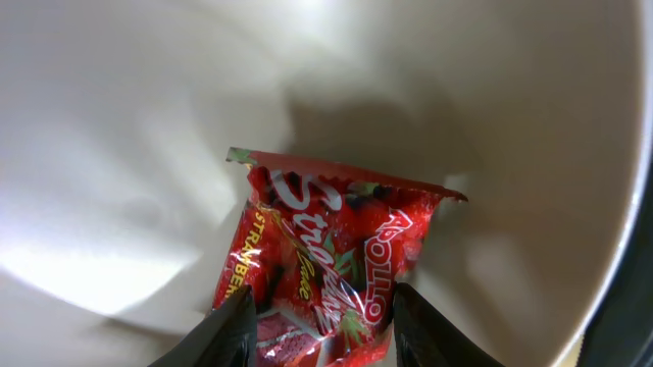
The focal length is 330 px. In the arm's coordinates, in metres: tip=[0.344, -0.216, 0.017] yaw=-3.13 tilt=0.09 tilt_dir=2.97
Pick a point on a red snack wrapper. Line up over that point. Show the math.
Red snack wrapper: pixel (327, 254)
Spot straight below the gripper: (324, 301)
Error right in the image ~ 0.000 m
Error up in the image ~ 0.023 m
Image right, in the arm's axes = (cos(yaw), sin(yaw)) = (cos(-3.13), sin(-3.13)) = (-1.000, -0.012)
Image up, in the arm's axes = (-sin(yaw), cos(yaw)) = (0.012, -1.000)
Move = error right * image right + error up * image up = 0.000 * (-1.000, -0.012) + 0.023 * (0.012, -1.000) = (0.000, -0.023) m
Target = tip + move = (0.344, -0.216) + (0.000, -0.023) = (0.344, -0.239) m
Length of the move = sqrt(0.000**2 + (-0.023)**2) = 0.023 m
Lined up to begin with (within 0.02 m)? 0.023 >= 0.02, so no
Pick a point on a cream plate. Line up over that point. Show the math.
Cream plate: pixel (121, 153)
Spot straight below the gripper: (324, 301)
Error right in the image ~ -0.054 m
Error up in the image ~ 0.039 m
Image right, in the arm's axes = (cos(yaw), sin(yaw)) = (cos(-3.13), sin(-3.13)) = (-1.000, -0.012)
Image up, in the arm's axes = (-sin(yaw), cos(yaw)) = (0.012, -1.000)
Move = error right * image right + error up * image up = -0.054 * (-1.000, -0.012) + 0.039 * (0.012, -1.000) = (0.054, -0.038) m
Target = tip + move = (0.344, -0.216) + (0.054, -0.038) = (0.398, -0.254) m
Length of the move = sqrt(0.054**2 + (-0.038)**2) = 0.066 m
Lined up to begin with (within 0.02 m)? 0.066 >= 0.02, so no
